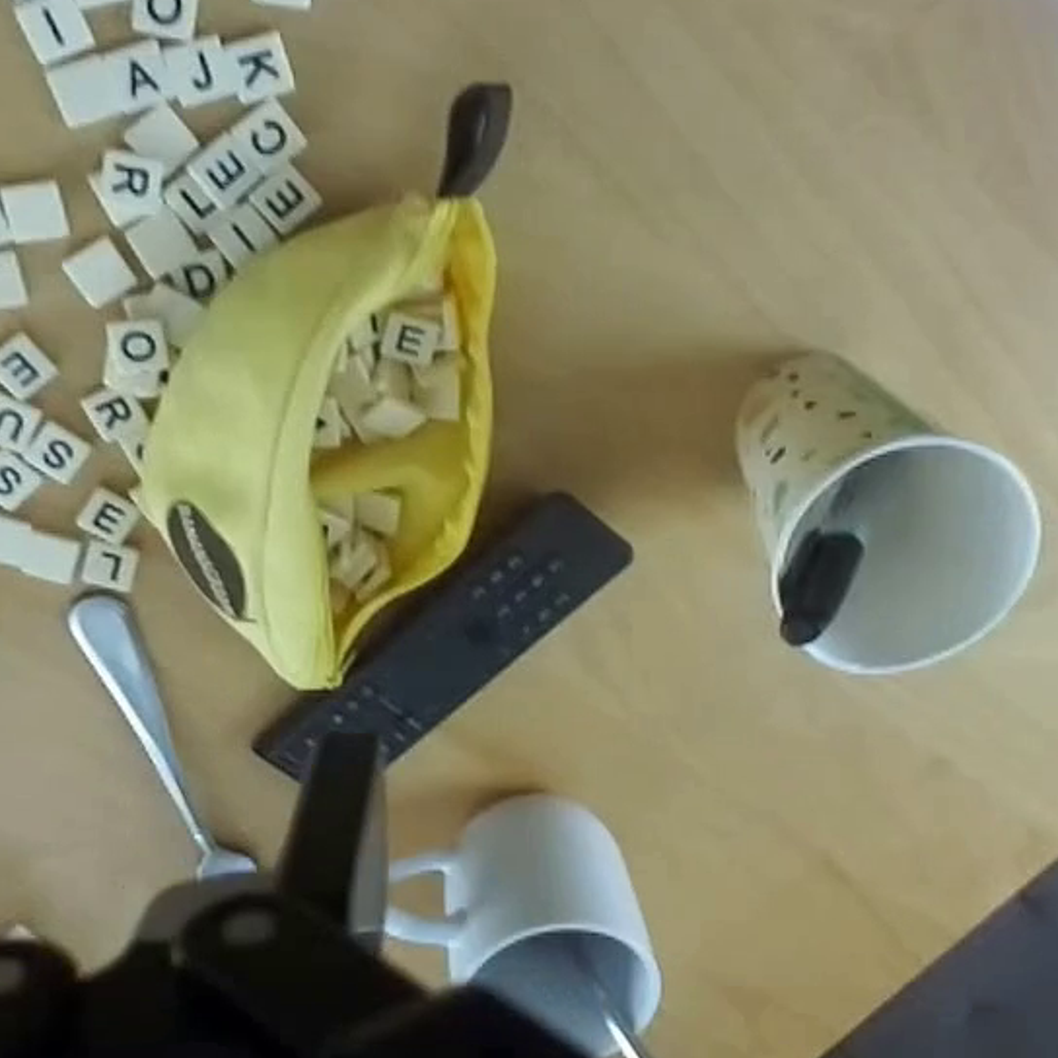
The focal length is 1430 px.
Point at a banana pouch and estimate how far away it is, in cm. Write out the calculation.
Pixel: (234, 489)
Edges: (260, 255), (486, 471)
Apparent span = √((486 - 260)² + (471 - 255)²) = 313 px
Real span ≈ 10.6 cm
Depth = focal length · real span / apparent span = 1430 · 10.6 / 313 = 48.4 cm
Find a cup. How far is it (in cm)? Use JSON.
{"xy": [959, 489], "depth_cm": 47.6}
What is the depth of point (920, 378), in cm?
54.8
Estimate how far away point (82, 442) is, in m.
0.517
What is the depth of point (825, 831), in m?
0.659
